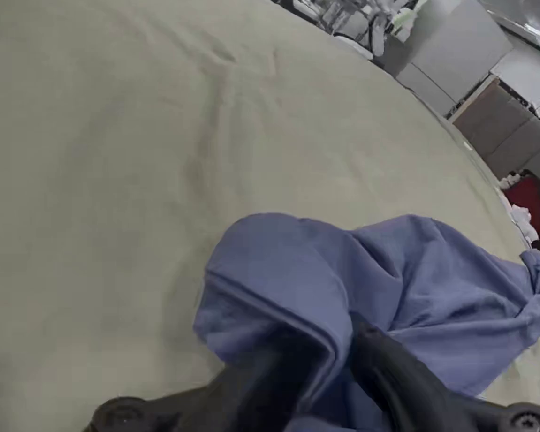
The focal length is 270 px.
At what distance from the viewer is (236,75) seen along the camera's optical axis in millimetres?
233

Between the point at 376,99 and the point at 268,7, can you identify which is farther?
the point at 268,7

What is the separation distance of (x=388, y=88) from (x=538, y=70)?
7825 mm

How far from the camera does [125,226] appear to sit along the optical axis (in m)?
0.103

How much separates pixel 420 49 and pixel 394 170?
3223mm

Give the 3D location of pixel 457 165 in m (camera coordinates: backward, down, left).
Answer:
(-0.510, -0.118, -0.435)

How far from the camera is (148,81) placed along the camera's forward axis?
166 millimetres

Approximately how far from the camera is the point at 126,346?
77mm

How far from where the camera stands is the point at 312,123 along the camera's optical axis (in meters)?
0.244

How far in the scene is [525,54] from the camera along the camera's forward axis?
3.964 m

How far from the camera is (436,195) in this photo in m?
0.303

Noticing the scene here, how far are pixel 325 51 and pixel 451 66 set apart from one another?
10.245 feet

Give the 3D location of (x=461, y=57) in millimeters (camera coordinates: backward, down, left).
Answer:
(-2265, -1961, -2231)

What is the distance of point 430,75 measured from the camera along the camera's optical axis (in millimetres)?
2556

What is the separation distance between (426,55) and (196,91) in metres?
3.389

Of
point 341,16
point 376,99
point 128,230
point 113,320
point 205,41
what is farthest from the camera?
point 341,16

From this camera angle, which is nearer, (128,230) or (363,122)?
(128,230)

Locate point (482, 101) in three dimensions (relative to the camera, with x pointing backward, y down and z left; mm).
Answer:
(-963, -591, -1052)

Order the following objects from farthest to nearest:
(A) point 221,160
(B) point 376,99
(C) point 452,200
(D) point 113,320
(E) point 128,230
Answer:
(B) point 376,99 > (C) point 452,200 > (A) point 221,160 > (E) point 128,230 > (D) point 113,320

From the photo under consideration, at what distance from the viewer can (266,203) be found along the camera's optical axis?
0.151m

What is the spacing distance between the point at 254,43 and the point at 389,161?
0.805 feet

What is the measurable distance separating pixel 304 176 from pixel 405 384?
14.6 cm

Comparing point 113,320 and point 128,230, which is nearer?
point 113,320
